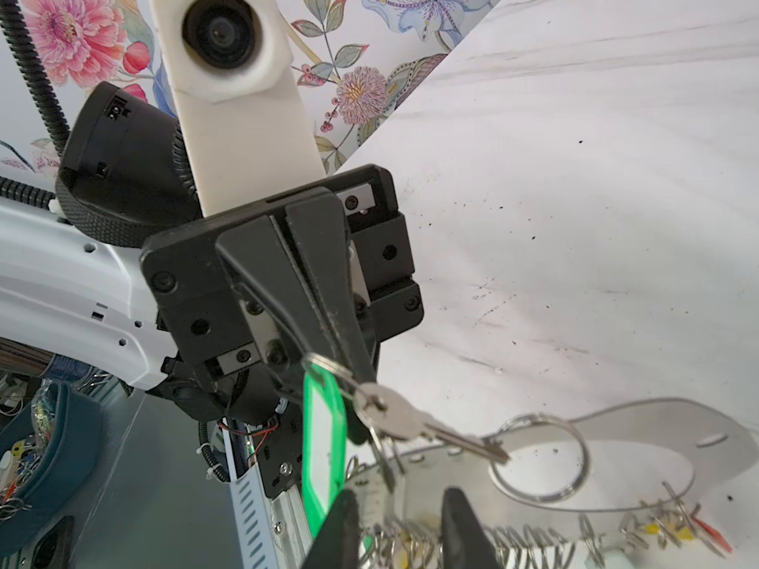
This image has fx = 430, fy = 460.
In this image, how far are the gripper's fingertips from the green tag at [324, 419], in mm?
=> Roughly 26 mm.
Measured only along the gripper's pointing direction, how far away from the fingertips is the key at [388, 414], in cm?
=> 1.1 cm ahead.
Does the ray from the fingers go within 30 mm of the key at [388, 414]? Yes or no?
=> Yes
